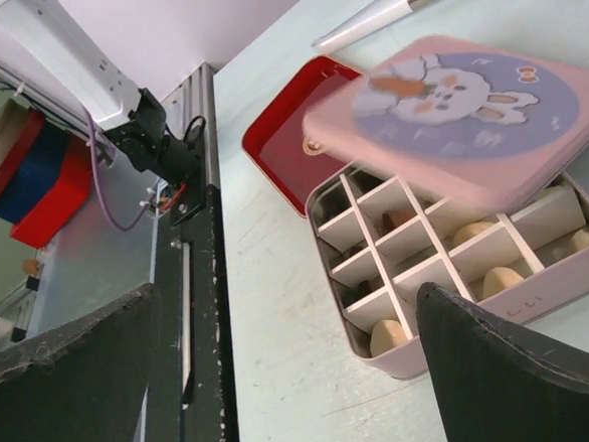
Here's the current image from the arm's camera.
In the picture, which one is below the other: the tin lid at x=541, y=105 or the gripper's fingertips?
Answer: the gripper's fingertips
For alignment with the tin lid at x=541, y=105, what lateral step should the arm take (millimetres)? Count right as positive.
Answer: 178
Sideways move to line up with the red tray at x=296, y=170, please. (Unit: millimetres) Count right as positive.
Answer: 9
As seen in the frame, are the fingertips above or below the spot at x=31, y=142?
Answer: below
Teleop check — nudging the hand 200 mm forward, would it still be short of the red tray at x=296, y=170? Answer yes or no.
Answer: yes
